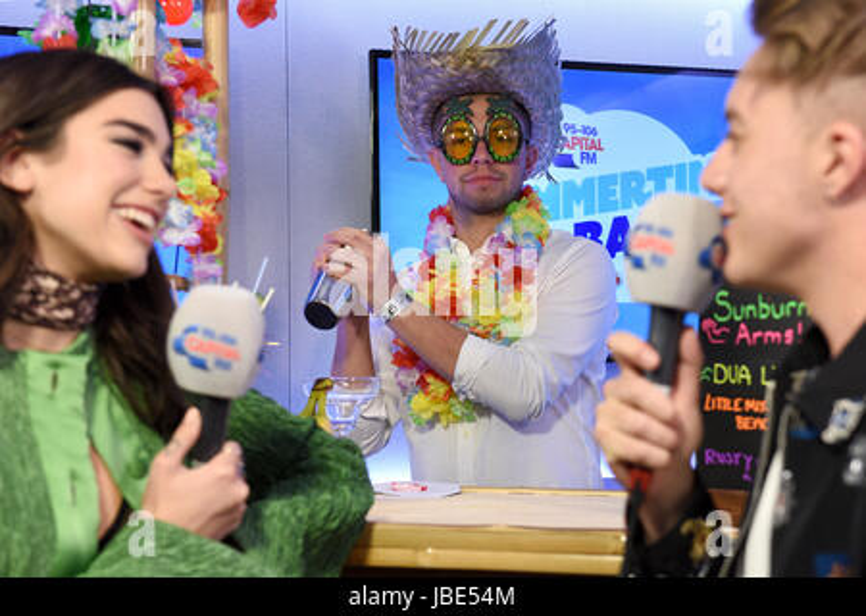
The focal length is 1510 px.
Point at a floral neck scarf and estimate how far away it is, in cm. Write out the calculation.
Location: (472, 297)
Edge pixels: (412, 420), (528, 187)
Span in the image = sqrt((528 - 412)^2 + (420 - 187)^2) = 260 px
True span ≈ 42.7 cm
Distance from the camera = focal length * true span / span in the image = 1510 * 42.7 / 260 = 248.0 cm
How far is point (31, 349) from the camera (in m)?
1.64
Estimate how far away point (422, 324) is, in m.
2.37
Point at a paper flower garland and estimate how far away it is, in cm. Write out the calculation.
Location: (193, 160)
Edge pixels: (179, 43), (204, 282)
Span in the image = sqrt((204 - 179)^2 + (282 - 43)^2) = 240 px
True span ≈ 36.7 cm
Distance from the camera = focal length * true span / span in the image = 1510 * 36.7 / 240 = 230.9 cm
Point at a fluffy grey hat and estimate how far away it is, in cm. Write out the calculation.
Location: (478, 76)
Edge pixels: (395, 74), (560, 85)
Span in the image = sqrt((560 - 395)^2 + (85 - 74)^2) = 165 px
True span ≈ 27.9 cm
Distance from the camera = focal length * true span / span in the image = 1510 * 27.9 / 165 = 255.3 cm
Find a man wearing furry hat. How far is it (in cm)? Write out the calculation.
Location: (482, 278)
Edge pixels: (474, 31), (489, 482)
Span in the image = sqrt((489 - 474)^2 + (482 - 31)^2) = 451 px
True span ≈ 73.2 cm
Distance from the camera = focal length * true span / span in the image = 1510 * 73.2 / 451 = 245.1 cm
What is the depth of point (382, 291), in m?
2.35
